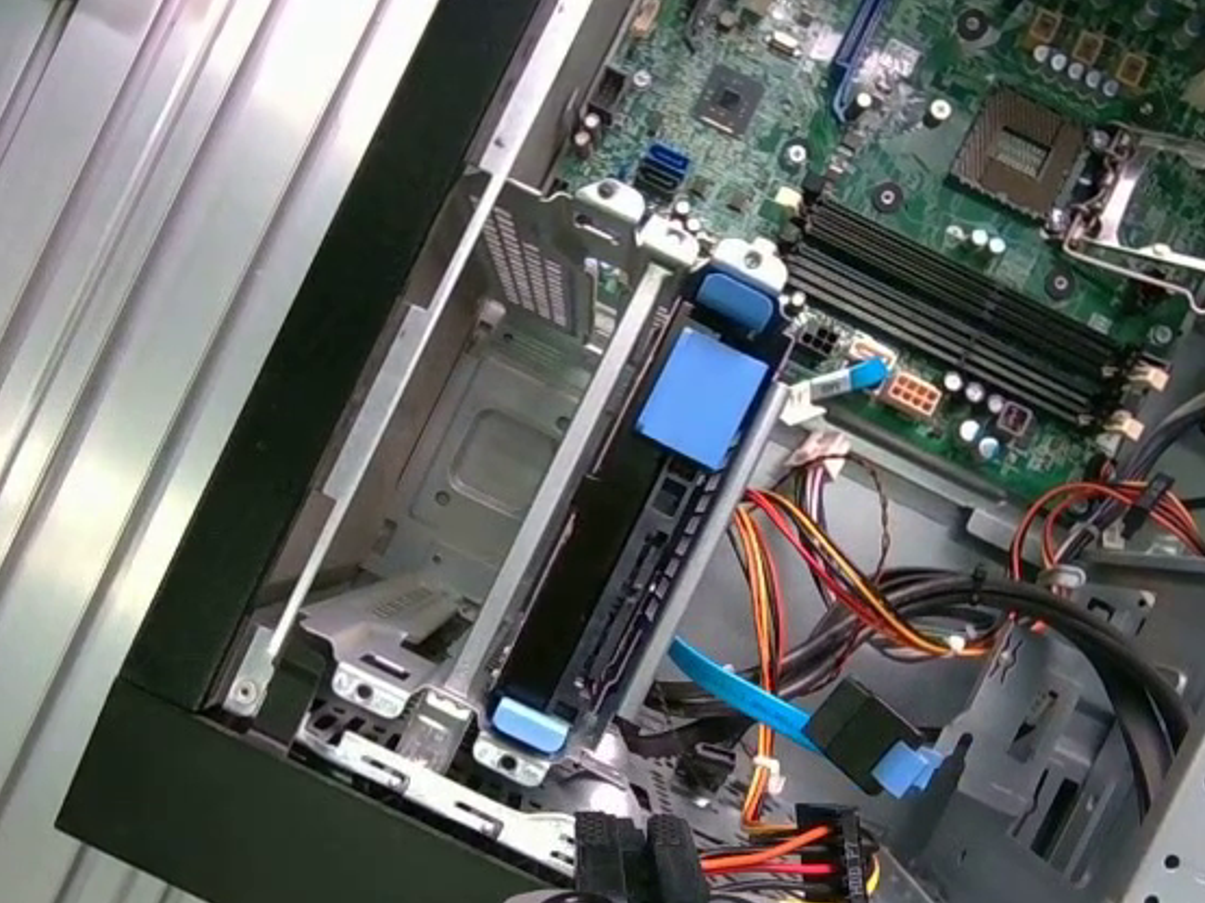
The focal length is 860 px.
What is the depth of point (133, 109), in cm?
35.2
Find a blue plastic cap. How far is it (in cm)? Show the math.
Position in the image: (537, 730)
Endpoints: (493, 712), (565, 742)
Size in the image = √((565 - 493)² + (742 - 712)²) = 78 px
Physical size ≈ 1.7 cm
Distance = focal length · physical size / size in the image = 860 · 1.7 / 78 = 18.7 cm
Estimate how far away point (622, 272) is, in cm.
22.0
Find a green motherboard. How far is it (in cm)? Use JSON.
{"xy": [726, 74], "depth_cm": 33.4}
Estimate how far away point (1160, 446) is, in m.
0.33
